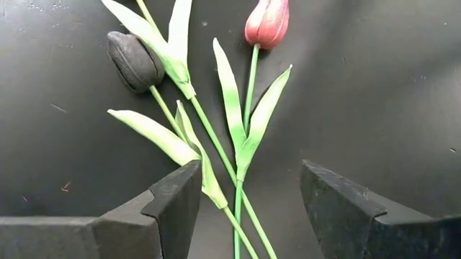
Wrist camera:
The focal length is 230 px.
> Is more or less of the dark tulip at x=135, y=58 found on the photo's right half than on its left half?
less
> To switch this shot from landscape to portrait, suppose you rotate it a quarter turn to the left, counterclockwise. Would the dark tulip at x=135, y=58 then sit below or above the red tulip at x=266, y=26?
below
> Sweeping upward from the bottom border of the picture, would the leaf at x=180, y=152 be reached before the dark tulip at x=135, y=58?
yes
> Suppose this picture is shown in an ordinary, unmirrored preview. Does the red tulip at x=266, y=26 appear on the right or left side of the leaf?
right
